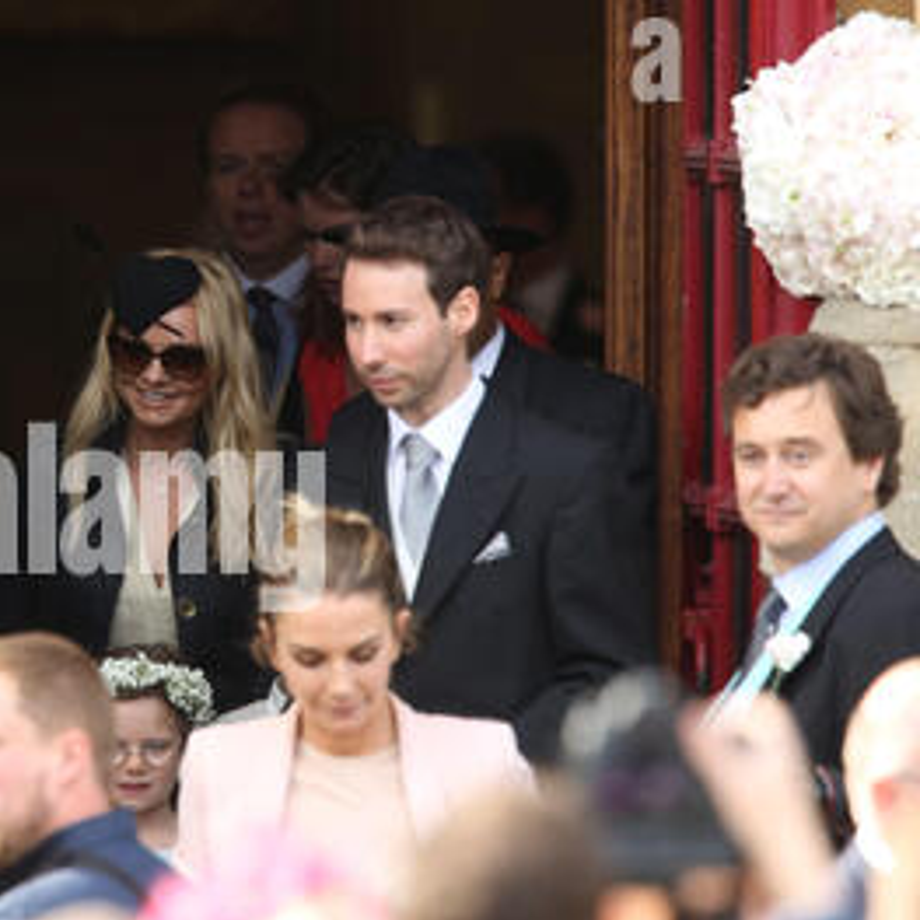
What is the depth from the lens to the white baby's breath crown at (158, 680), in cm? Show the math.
Opposite edges: (100, 664), (214, 708)
Physical size across the line of sight ≈ 22.6 cm
Size in the image = √((214 - 100)² + (708 - 664)²) = 122 px
Focal length ≈ 6950 px
Depth = focal length × physical size / size in the image = 6950 × 22.6 / 122 = 1287.5 cm
